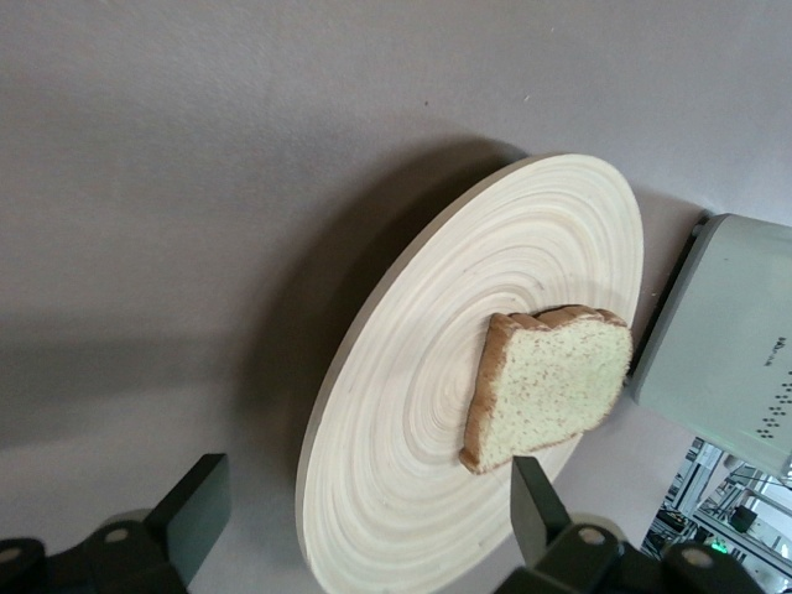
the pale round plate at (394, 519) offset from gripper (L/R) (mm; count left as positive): -7
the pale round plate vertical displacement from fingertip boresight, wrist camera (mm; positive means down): 77
